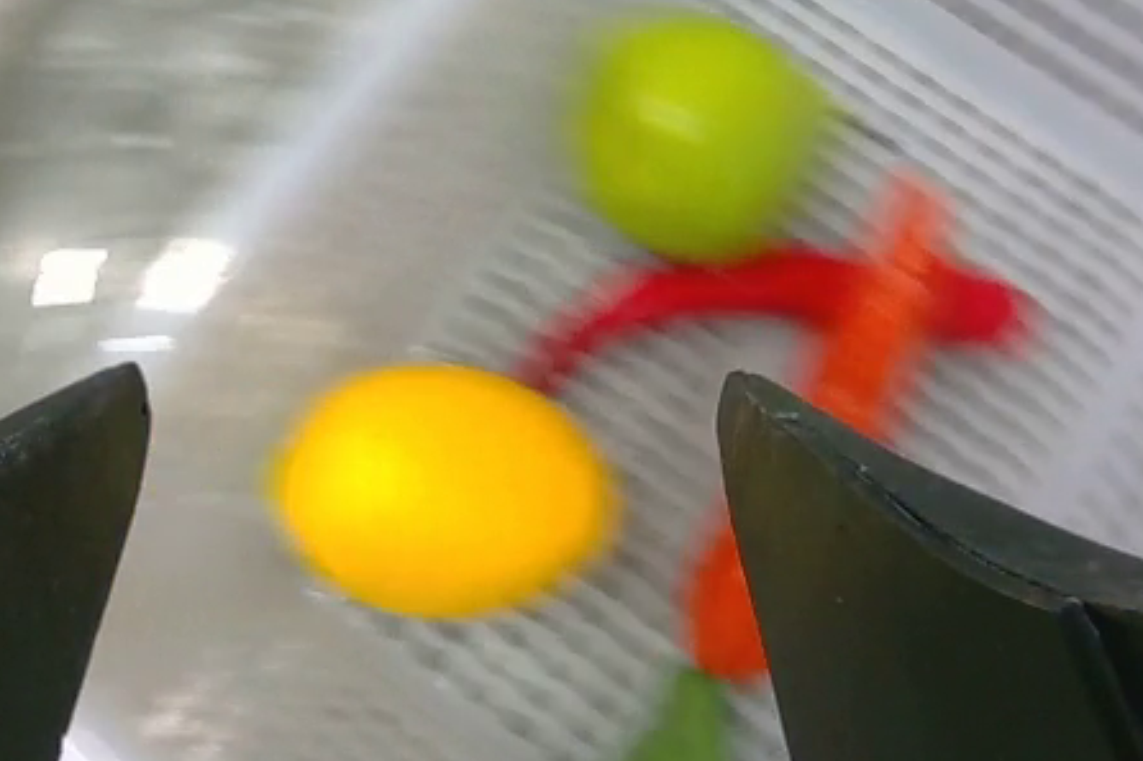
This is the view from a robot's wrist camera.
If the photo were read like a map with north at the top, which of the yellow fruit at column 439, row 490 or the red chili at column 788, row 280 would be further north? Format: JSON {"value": "the red chili"}
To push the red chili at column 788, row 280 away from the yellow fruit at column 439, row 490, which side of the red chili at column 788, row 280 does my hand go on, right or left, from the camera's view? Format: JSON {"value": "left"}
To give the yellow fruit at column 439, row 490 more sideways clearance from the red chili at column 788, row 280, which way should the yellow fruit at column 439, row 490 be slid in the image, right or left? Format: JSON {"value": "left"}
